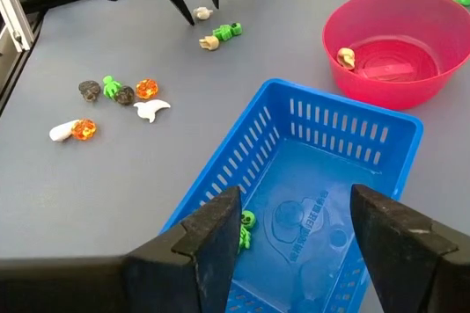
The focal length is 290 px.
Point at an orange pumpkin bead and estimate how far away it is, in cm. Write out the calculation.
Location: (147, 87)
Edge pixels: (135, 92), (156, 85)
Size in the image = sqrt((156 - 135)^2 + (92 - 85)^2) = 22 px
Physical size: about 2.4 cm
Depth = focal length * physical size / size in the image = 290 * 2.4 / 22 = 31.6 cm
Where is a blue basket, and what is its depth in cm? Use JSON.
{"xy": [313, 142], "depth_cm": 24.0}
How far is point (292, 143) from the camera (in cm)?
24.8
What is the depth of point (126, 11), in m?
0.42
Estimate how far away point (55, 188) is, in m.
0.28
